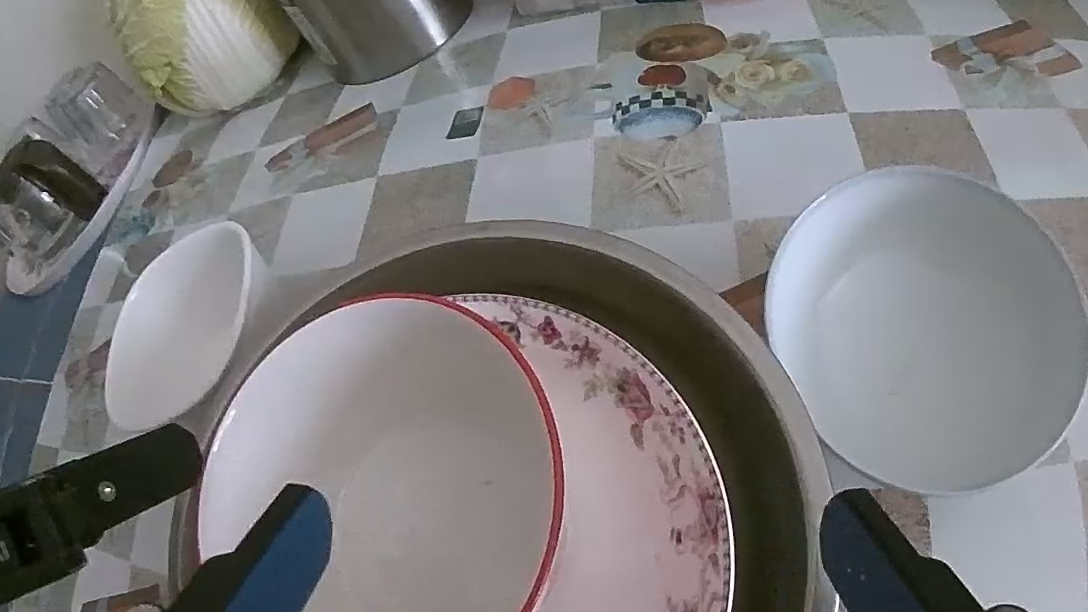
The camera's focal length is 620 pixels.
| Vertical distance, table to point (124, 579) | 0 millimeters |
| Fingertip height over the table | 100 millimeters |
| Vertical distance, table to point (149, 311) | 48 millimeters |
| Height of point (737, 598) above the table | 54 millimeters |
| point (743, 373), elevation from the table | 56 millimeters |
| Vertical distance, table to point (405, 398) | 65 millimeters |
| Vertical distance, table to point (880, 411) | 21 millimeters |
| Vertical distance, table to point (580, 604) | 31 millimeters |
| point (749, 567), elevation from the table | 54 millimeters |
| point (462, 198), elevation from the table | 0 millimeters |
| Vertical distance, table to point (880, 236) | 37 millimeters |
